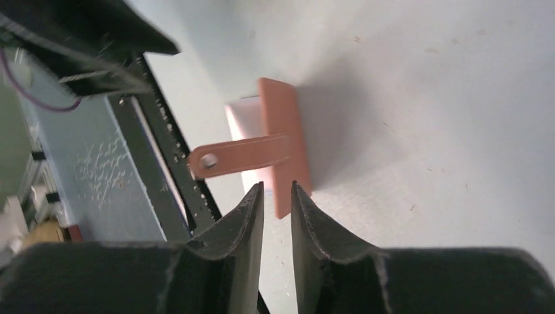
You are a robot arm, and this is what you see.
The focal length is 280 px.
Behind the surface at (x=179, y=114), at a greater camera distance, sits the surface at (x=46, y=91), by 0.286 meters.
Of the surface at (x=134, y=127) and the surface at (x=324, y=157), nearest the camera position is the surface at (x=324, y=157).
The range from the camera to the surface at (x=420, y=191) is 0.218 meters.
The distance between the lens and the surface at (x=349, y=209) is 0.255 meters.
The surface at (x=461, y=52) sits 0.193 meters from the camera.
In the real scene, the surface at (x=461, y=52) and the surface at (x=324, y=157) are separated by 0.131 meters, point to point.
